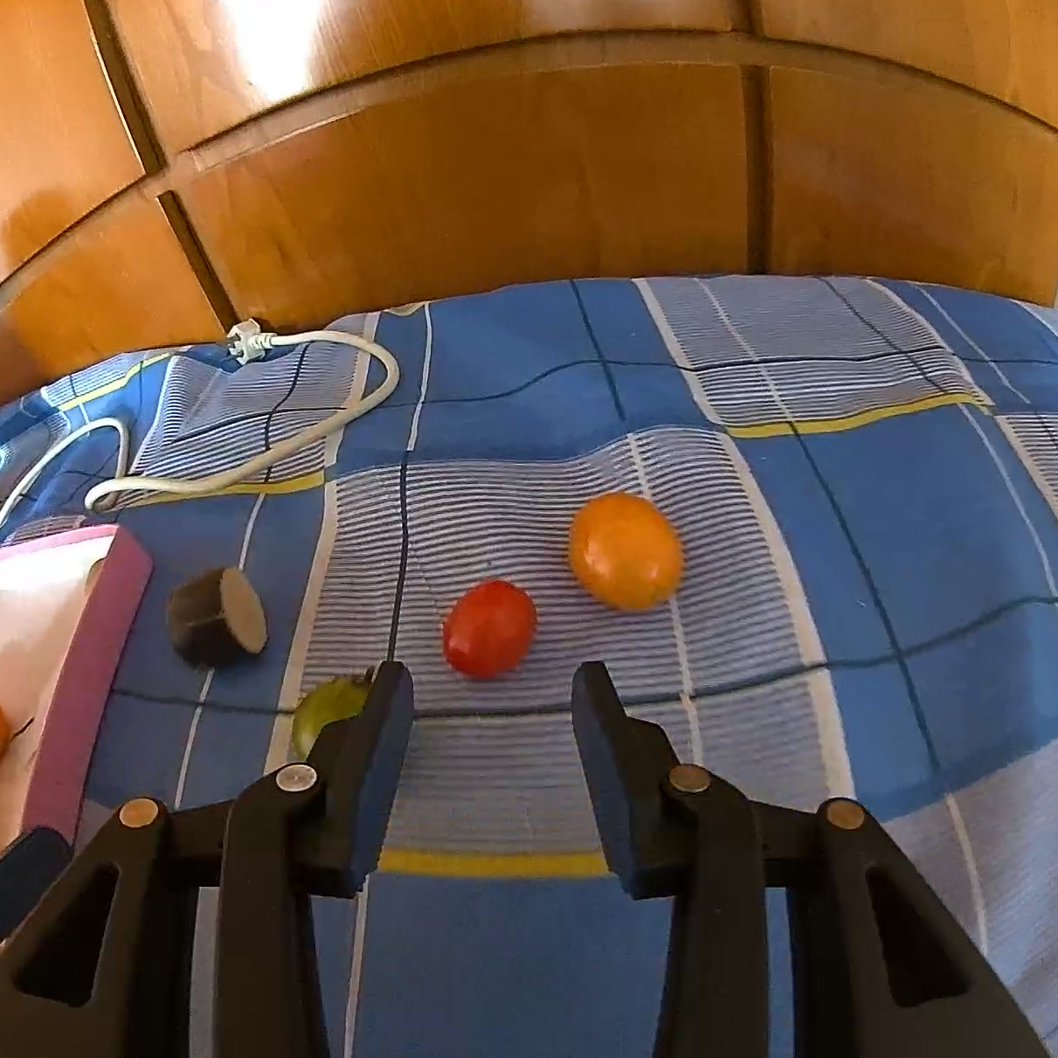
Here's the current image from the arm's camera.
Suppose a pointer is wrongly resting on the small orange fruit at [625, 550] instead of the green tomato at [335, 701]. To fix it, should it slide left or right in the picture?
Left.
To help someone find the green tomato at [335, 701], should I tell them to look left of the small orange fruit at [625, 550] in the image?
Yes.
